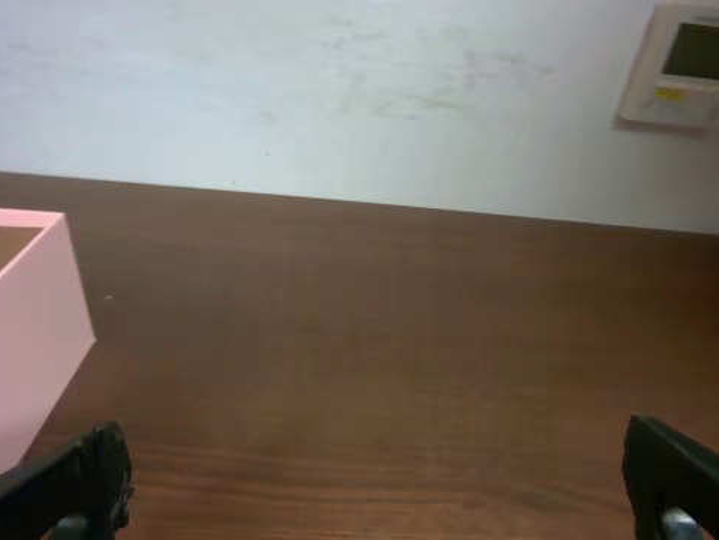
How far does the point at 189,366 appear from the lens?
1.147 ft

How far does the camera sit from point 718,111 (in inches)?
23.22

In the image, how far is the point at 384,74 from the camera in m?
0.558

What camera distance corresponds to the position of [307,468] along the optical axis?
0.289 metres

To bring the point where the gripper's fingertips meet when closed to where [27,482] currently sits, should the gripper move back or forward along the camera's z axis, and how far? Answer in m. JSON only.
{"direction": "back", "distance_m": 0.026}

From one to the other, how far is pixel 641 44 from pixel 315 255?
1.460 ft

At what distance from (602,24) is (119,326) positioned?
0.582 meters

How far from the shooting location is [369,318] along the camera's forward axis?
1.386 ft

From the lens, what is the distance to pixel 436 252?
0.538m

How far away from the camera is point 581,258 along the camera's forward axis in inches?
22.33

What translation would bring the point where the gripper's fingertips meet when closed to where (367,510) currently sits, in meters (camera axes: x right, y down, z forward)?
(0.004, 0.099, 0.175)

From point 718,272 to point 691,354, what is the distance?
216 millimetres

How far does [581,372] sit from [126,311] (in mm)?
372

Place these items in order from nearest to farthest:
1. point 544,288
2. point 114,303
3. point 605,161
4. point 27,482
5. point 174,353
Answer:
1. point 27,482
2. point 174,353
3. point 114,303
4. point 544,288
5. point 605,161

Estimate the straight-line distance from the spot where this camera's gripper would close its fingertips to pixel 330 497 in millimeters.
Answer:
204

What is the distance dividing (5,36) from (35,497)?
629mm

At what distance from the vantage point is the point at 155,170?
606 millimetres

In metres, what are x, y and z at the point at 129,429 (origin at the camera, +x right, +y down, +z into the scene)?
(-0.141, 0.098, 0.298)

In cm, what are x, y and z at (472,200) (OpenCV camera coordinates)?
(15.0, -9.3, 64.4)

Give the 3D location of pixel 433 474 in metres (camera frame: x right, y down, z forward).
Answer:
(0.045, 0.124, 0.295)

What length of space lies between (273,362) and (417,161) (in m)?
0.352

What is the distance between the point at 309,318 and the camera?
0.413 meters

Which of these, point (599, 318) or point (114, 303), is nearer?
point (114, 303)

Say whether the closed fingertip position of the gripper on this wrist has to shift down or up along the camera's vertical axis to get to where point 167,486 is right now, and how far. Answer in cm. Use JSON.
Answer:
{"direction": "down", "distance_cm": 8.6}

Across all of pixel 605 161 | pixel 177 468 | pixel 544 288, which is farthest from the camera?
pixel 605 161

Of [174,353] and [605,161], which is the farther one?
[605,161]

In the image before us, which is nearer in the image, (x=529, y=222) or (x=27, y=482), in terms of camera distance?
(x=27, y=482)
